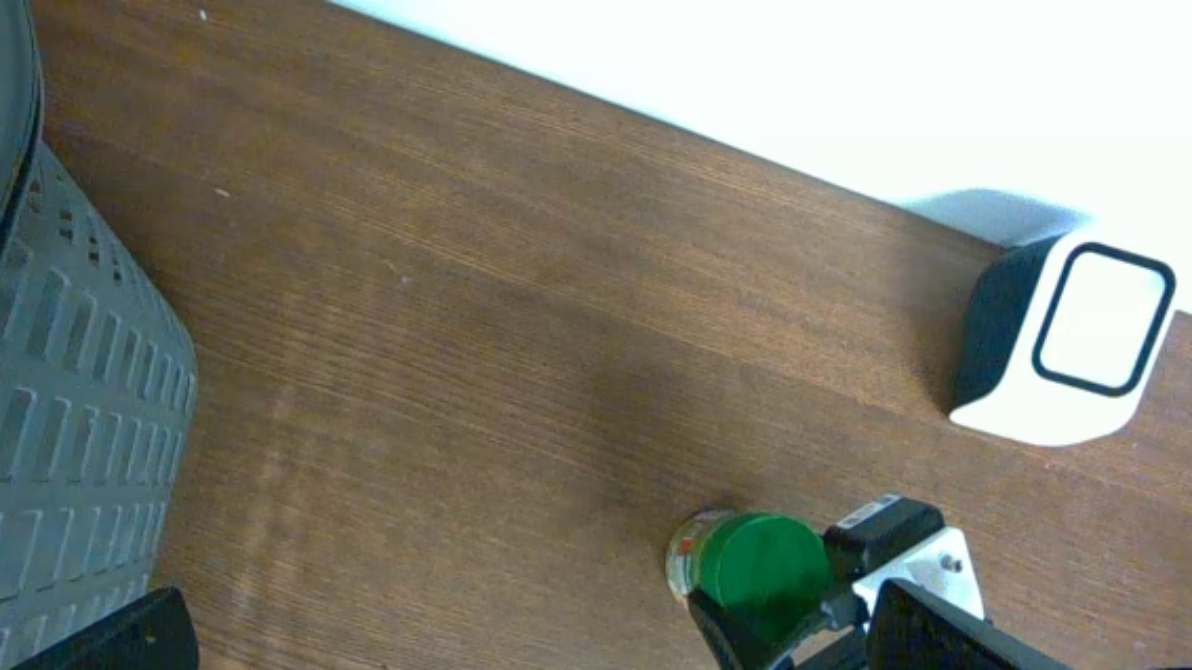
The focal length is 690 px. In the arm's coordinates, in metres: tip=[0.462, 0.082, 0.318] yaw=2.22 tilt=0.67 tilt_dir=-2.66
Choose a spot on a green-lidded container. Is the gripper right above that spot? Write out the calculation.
Green-lidded container: pixel (748, 557)
Spot straight below the gripper: (461, 544)
Gap right in the image: about 0.143 m
Gap up in the image: about -0.004 m
Image right, in the arm's axes = (cos(yaw), sin(yaw)) = (cos(2.22), sin(2.22)) = (-0.605, 0.797)
Image up, in the arm's axes = (-sin(yaw), cos(yaw)) = (-0.797, -0.605)
Move = gap right * image right + gap up * image up = 0.143 * (-0.605, 0.797) + (-0.004) * (-0.797, -0.605) = (-0.083, 0.116) m
New position = tip + move = (0.462, 0.082) + (-0.083, 0.116) = (0.379, 0.198) m
Length of the move = sqrt((-0.083)^2 + 0.116^2) = 0.143 m
Lined up (within 0.02 m)? 0.143 >= 0.02, so no
